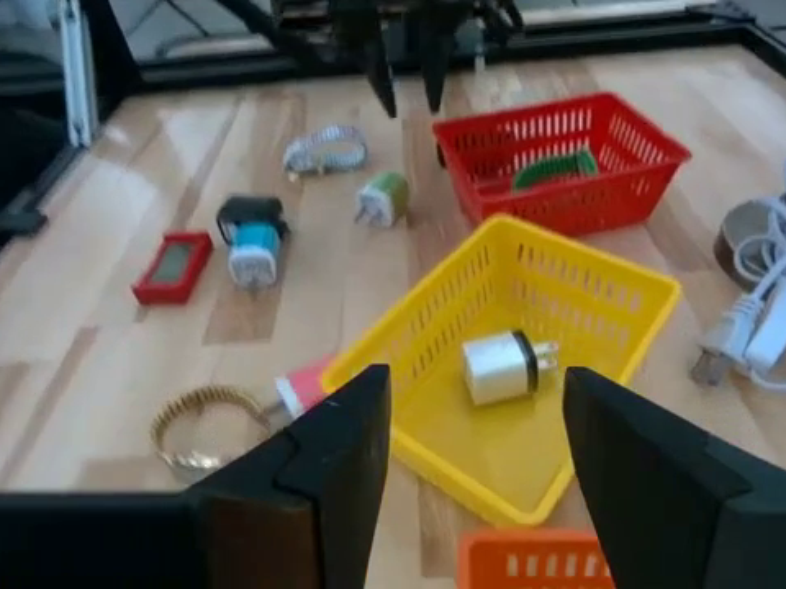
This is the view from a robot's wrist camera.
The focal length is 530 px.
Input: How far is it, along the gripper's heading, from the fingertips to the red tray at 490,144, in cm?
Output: about 34.0 cm
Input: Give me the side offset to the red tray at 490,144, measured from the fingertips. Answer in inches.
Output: right by 1.5 in
